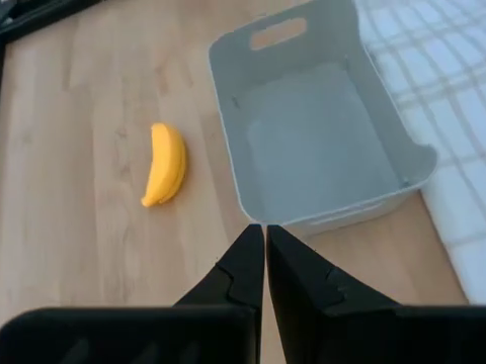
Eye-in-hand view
[INFO] the banana lateral side: Left.
[INFO] gripper tip distance to the tupperware: 9 inches.
